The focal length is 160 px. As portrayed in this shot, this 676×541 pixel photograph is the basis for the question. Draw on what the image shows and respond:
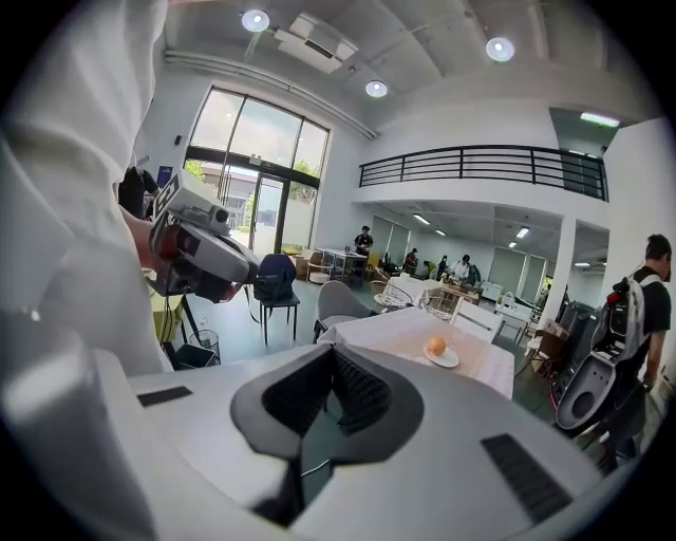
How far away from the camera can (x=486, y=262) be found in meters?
4.644

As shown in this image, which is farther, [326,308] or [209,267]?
[326,308]

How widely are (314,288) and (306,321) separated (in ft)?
4.396

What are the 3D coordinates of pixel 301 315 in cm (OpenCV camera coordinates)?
(-50.0, 66.3, 220.8)

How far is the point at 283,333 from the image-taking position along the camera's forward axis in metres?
1.722

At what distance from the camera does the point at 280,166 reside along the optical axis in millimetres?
3726

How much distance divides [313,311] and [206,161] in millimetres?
4180

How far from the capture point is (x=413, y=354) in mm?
549

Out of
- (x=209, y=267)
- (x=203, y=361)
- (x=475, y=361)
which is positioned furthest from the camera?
(x=203, y=361)

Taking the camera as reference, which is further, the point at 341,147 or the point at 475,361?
the point at 341,147

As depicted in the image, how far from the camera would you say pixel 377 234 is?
6062 mm

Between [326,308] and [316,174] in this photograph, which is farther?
[316,174]

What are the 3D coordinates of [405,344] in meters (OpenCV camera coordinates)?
(0.287, 0.320, 0.608)

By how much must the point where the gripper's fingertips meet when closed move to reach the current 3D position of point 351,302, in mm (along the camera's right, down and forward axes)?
(126, 226, 1194)

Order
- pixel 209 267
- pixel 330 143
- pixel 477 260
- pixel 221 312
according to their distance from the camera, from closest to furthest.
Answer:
pixel 209 267 < pixel 221 312 < pixel 330 143 < pixel 477 260

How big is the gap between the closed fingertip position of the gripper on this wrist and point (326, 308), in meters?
1.043

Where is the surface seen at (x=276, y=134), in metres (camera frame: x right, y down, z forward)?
(-1.631, -3.624, 3.436)

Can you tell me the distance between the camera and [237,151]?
303.7 centimetres

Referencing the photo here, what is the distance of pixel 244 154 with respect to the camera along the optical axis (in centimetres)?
316.5

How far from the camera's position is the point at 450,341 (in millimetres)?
651

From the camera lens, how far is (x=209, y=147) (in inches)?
104.05

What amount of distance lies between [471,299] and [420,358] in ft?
12.096

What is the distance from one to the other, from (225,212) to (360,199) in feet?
17.132

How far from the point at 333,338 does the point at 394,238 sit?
20.541ft

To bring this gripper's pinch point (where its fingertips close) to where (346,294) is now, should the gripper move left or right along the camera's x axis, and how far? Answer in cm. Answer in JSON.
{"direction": "right", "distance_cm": 9.2}

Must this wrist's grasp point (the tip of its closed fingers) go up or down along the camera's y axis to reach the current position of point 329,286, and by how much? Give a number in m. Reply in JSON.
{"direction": "down", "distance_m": 0.087}

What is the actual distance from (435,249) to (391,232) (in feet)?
6.688
